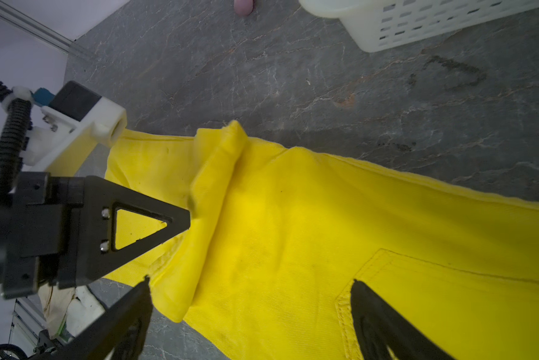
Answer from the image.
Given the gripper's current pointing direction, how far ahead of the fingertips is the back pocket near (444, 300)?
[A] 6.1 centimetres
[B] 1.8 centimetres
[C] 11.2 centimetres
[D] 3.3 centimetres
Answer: [D] 3.3 centimetres
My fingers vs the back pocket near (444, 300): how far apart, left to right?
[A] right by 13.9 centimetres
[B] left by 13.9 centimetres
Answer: [A] right by 13.9 centimetres
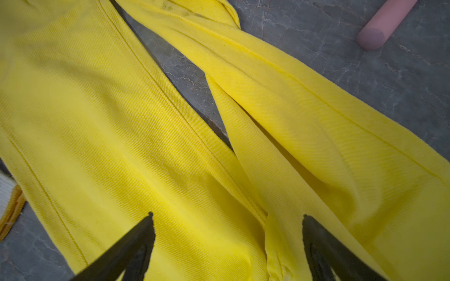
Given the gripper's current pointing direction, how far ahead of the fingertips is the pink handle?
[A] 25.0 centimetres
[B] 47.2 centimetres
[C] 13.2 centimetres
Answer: [C] 13.2 centimetres
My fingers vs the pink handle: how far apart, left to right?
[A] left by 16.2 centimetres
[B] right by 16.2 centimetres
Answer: [B] right by 16.2 centimetres
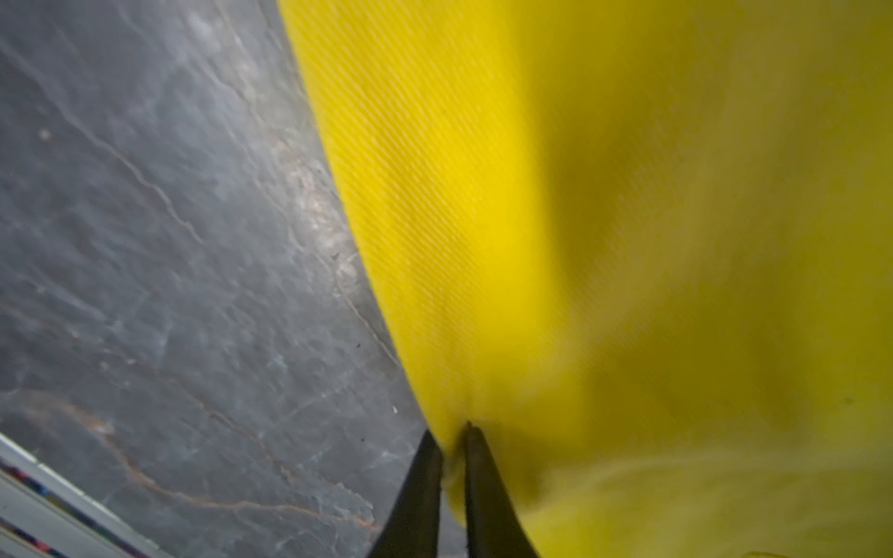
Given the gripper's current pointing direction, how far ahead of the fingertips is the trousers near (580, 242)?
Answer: 1.1 centimetres.
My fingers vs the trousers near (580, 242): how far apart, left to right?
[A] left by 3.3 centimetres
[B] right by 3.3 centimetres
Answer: [B] right by 3.3 centimetres
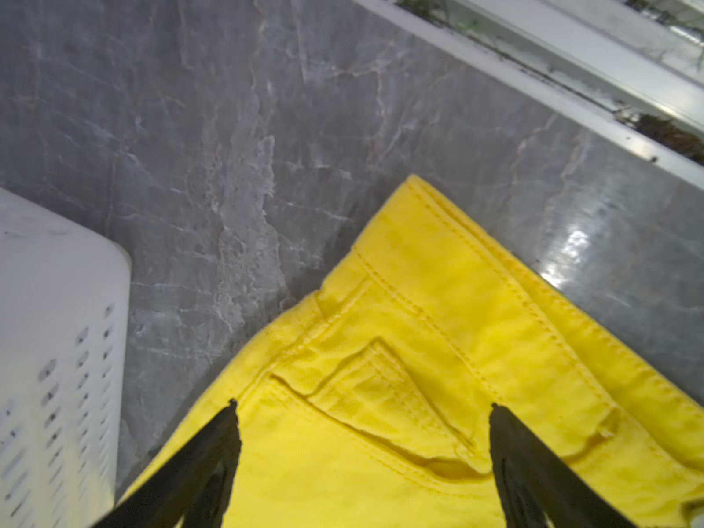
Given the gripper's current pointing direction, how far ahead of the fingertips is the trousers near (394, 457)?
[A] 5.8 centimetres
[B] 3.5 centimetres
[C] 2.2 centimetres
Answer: [C] 2.2 centimetres
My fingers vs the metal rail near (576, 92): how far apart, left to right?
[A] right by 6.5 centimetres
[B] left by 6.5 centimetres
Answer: [A] right by 6.5 centimetres
